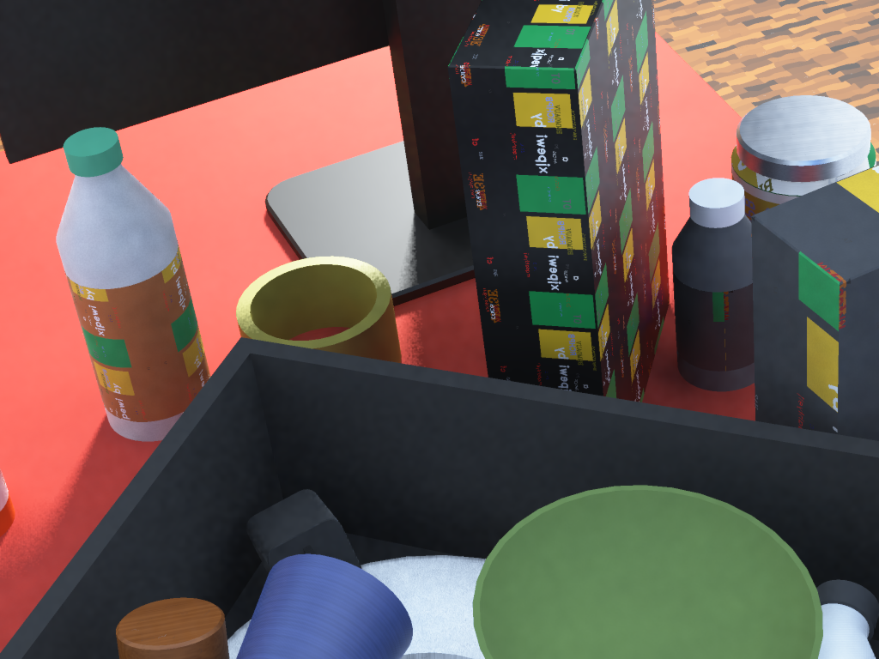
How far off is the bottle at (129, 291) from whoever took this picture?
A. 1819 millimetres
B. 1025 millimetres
B.
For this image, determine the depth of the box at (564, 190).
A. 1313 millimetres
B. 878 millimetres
B.
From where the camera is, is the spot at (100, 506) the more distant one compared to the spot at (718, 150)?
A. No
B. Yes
A.
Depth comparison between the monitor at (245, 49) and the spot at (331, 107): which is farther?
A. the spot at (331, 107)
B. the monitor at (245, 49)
A.
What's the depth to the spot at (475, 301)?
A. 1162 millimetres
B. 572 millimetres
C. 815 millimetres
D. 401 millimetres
A.
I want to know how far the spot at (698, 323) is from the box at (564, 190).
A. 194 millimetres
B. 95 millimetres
A.
